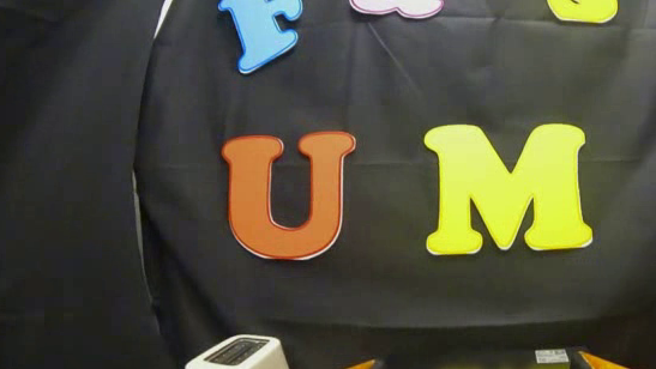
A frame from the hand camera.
1. The surface at (585,161) or the surface at (209,233): which one is nearer the camera? Format: JSON
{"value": "surface at (585,161)"}
2. distance from camera to the surface at (369,274)? Report lengths in mm. Format: JSON
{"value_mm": 726}
3. Depth estimate for the surface at (625,95), please. Report lengths in mm. Format: JSON
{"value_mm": 597}
4. Can you estimate how far the surface at (625,95) is from the surface at (238,96)? Report lengths in mm. Format: JSON
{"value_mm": 863}
